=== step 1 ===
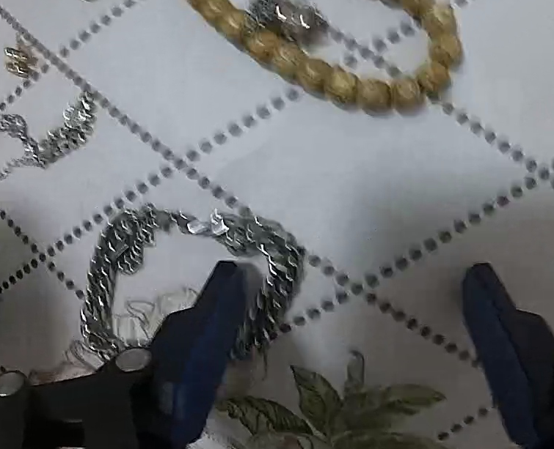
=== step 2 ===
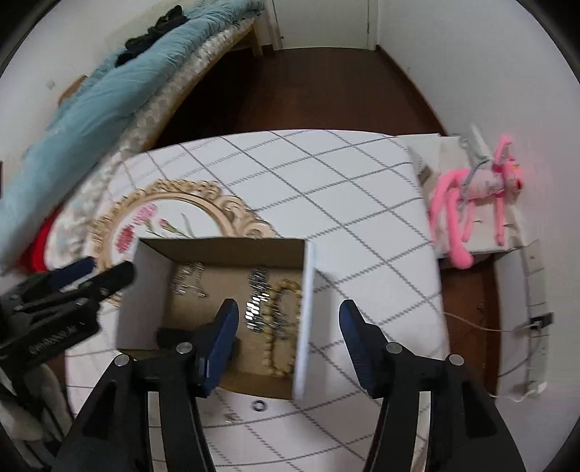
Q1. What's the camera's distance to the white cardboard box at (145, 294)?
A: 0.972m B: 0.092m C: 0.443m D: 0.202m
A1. D

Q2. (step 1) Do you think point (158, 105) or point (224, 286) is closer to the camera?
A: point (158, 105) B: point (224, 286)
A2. B

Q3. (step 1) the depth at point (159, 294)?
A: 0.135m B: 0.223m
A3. A

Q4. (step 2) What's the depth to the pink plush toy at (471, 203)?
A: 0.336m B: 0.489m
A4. B

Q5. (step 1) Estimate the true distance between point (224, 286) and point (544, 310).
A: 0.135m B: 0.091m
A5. B

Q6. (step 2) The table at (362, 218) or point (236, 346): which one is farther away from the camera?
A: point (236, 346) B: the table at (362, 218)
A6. B

